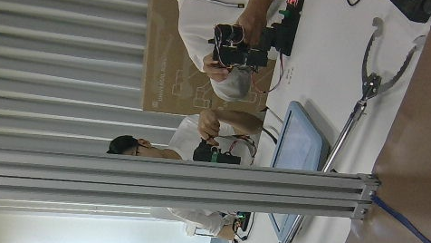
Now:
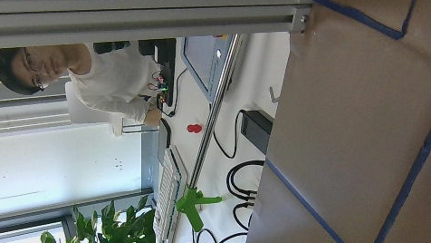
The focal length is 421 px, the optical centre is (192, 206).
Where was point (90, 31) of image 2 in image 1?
[200, 202]
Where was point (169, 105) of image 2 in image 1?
[243, 230]
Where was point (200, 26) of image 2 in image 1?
[279, 207]
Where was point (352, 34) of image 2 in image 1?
[399, 233]
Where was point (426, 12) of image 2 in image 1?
out of view
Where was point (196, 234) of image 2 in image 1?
out of view
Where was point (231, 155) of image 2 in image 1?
out of view
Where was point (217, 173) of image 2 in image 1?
out of view
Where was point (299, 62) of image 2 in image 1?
[356, 239]
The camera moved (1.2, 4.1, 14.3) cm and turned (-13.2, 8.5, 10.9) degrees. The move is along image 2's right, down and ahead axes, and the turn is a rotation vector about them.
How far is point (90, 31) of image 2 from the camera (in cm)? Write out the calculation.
Same point in image 1: (200, 202)
Lens distortion: small
Without the rotation = (200, 202) rotated by (13.2, -8.5, -10.9) degrees = (126, 108)
Shift in y = 108 - 31 = 77 px
Pixels from centre = 108 - 206 = -98 px
Depth = (focal length * move down - pixels from centre * move ahead) / shift = (421 * 4.1 - (-98) * 14.3) / 77 = (1726.1 - (-1401.4)) / 77 = 3127.5 / 77 = 40.6 cm
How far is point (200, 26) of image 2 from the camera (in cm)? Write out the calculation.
Same point in image 1: (279, 207)
Lens distortion: small
Without the rotation = (279, 207) rotated by (13.2, -8.5, -10.9) degrees = (206, 99)
Shift in y = 99 - 26 = 73 px
Pixels from centre = 99 - 206 = -107 px
Depth = (focal length * move down - pixels from centre * move ahead) / shift = (421 * 4.1 - (-107) * 14.3) / 73 = (1726.1 - (-1530.1)) / 73 = 3256.2 / 73 = 44.6 cm
